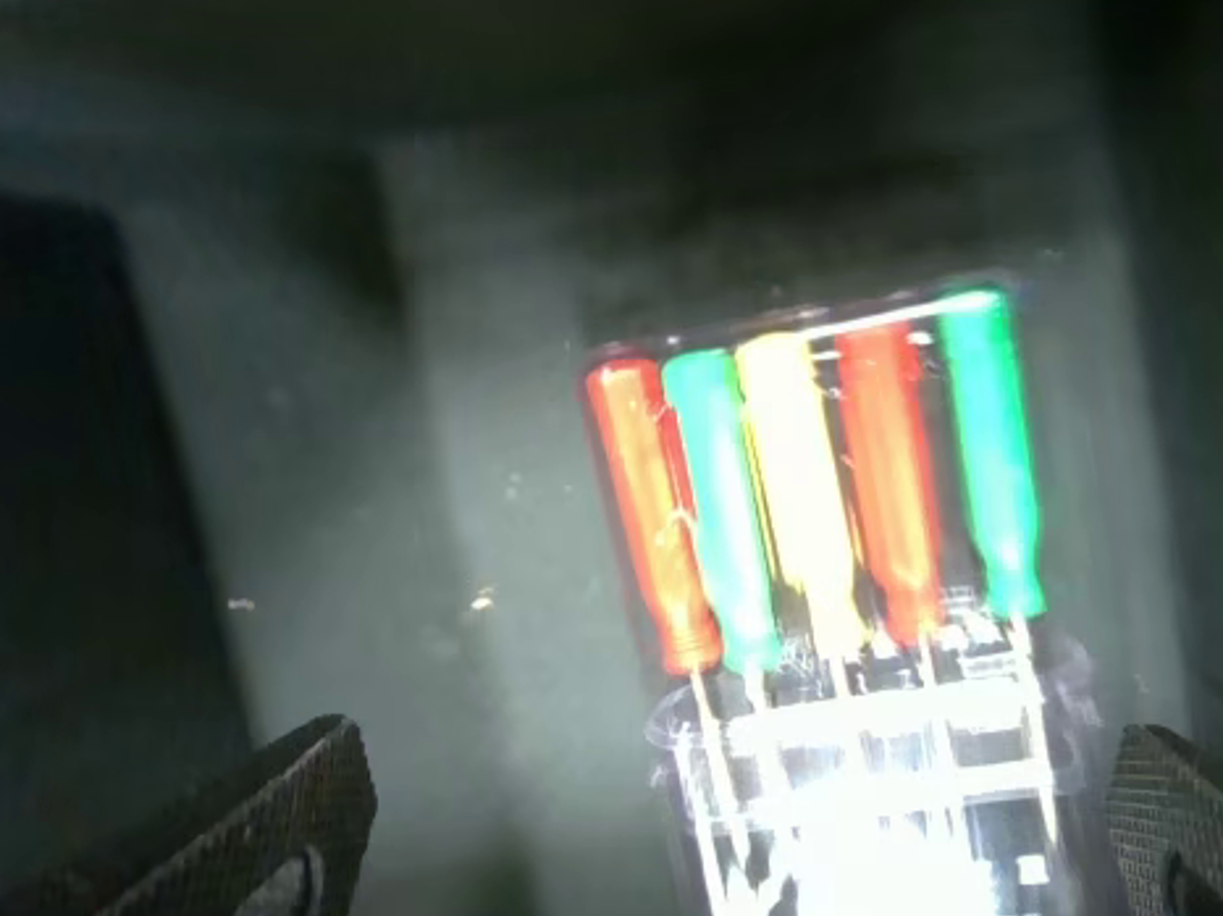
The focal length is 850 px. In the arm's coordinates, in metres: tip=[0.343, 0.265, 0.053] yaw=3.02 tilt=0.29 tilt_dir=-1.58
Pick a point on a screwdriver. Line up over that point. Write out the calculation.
Screwdriver: at (625, 389)
Spot straight below the gripper: (752, 616)
Error right in the picture ≈ -0.021 m
Error up in the picture ≈ 0.038 m
Picture right, in the arm's axes = (cos(yaw), sin(yaw)) = (cos(3.02), sin(3.02)) = (-0.993, 0.121)
Picture up, in the arm's axes = (-sin(yaw), cos(yaw)) = (-0.121, -0.993)
Move = error right × picture right + error up × picture up = -0.021 × (-0.993, 0.121) + 0.038 × (-0.121, -0.993) = (0.016, -0.040) m
New position = tip + move = (0.343, 0.265) + (0.016, -0.040) = (0.359, 0.225) m
Length of the move = √(0.016² + (-0.040)²) = 0.043 m
Lined up already (within 0.02 m)? 0.043 ≥ 0.02, so no
